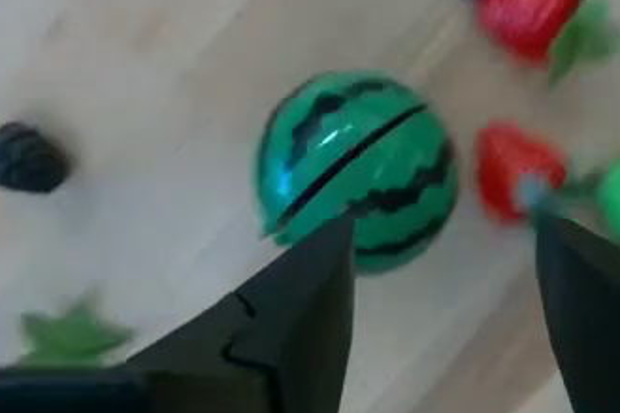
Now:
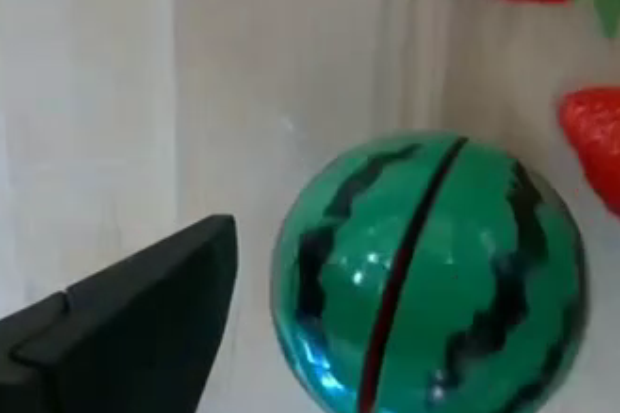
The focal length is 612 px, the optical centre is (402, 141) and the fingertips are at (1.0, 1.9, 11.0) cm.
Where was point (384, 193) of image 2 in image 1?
[376, 101]
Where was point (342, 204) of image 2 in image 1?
[354, 91]
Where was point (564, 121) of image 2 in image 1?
[481, 137]
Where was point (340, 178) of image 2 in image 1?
[353, 79]
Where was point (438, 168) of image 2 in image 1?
[407, 111]
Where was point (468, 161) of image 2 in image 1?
[424, 117]
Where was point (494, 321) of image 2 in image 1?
[397, 197]
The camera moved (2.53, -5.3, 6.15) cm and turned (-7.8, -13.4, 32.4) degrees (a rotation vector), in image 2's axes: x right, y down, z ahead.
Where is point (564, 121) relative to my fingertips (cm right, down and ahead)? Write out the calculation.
Match in image 1: (481, 137)
Lens distortion: small
Corrected for the turn = (481, 137) rotated by (7.8, 13.4, -32.4) degrees = (589, -32)
Disparity in y = -32 − 121 = -153 px
Pixels from centre = -32 − 141 = -173 px
Depth = (focal length × move down − pixels from centre × move ahead) ÷ disparity = (612 × (-5.3) − (-173) × 6.15) ÷ (-153) = (-3243.6 − (-1063.95)) ÷ (-153) = -2179.65 ÷ (-153) = 14.2 cm
Right of the camera = (x − centre x) × depth ÷ focal length = (564 − 402) × 14.2 ÷ 612 = 3.8 cm
Down from the camera = (y − centre y) × depth ÷ focal length = (121 − 141) × 14.2 ÷ 612 = -0.5 cm
From the fingertips = (right, down, depth) − fingertips = (3.8, -0.5, 14.2) − (1.0, 1.9, 11.0) = (2.8, -2.4, 3.2) cm
Would closing now pinch that exact spot? no
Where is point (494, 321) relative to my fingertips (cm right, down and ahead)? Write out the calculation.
Match in image 1: (397, 197)
Lens distortion: small
Corrected for the turn = (397, 197) rotated by (7.8, 13.4, -32.4) degrees = (543, 71)
Disparity in y = 71 − 321 = -250 px
Pixels from centre = 71 − 141 = -70 px
Depth = (focal length × move down − pixels from centre × move ahead) ÷ disparity = (612 × (-5.3) − (-70) × 6.15) ÷ (-250) = (-3243.6 − (-430.5)) ÷ (-250) = -2813.1 ÷ (-250) = 11.3 cm
Right of the camera = (x − centre x) × depth ÷ focal length = (494 − 402) × 11.3 ÷ 612 = 1.7 cm
Down from the camera = (y − centre y) × depth ÷ focal length = (321 − 141) × 11.3 ÷ 612 = 3.3 cm
From the fingertips = (right, down, depth) − fingertips = (1.7, 3.3, 11.3) − (1.0, 1.9, 11.0) = (0.7, 1.4, 0.3) cm
Would closing now pinch that exact spot? maybe
